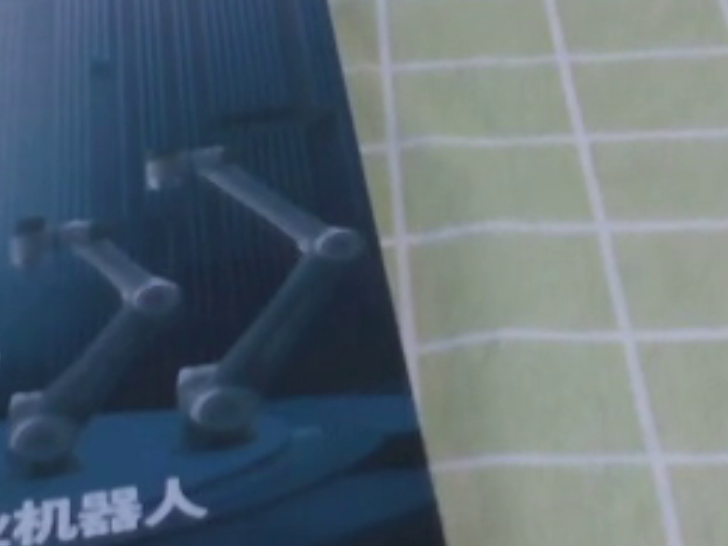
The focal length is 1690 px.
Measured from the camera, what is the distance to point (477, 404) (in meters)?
0.360

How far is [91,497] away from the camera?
1.083 ft

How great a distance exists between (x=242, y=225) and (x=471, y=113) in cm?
8.3

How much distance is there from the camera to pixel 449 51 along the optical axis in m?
0.475

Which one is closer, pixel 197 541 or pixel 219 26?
pixel 197 541

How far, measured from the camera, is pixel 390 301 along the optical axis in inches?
14.72

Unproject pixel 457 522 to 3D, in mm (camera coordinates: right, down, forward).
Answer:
(19, 49, 333)

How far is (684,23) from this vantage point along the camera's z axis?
48.2 cm

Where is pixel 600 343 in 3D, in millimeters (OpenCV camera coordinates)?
(52, 16, 377)

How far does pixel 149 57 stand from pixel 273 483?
167 mm

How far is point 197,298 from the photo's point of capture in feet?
1.241

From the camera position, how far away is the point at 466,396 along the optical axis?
0.363 m

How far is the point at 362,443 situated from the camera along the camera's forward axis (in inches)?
13.32

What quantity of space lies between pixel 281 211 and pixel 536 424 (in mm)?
86

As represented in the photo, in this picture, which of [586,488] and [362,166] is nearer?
[586,488]

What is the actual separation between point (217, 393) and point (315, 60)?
130 mm

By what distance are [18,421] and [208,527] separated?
0.053 m

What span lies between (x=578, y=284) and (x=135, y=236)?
0.338 feet

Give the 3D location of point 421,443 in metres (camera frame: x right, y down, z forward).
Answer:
(0.012, 0.034, 0.337)

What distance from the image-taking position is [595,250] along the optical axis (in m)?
0.403

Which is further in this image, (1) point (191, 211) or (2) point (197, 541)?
(1) point (191, 211)
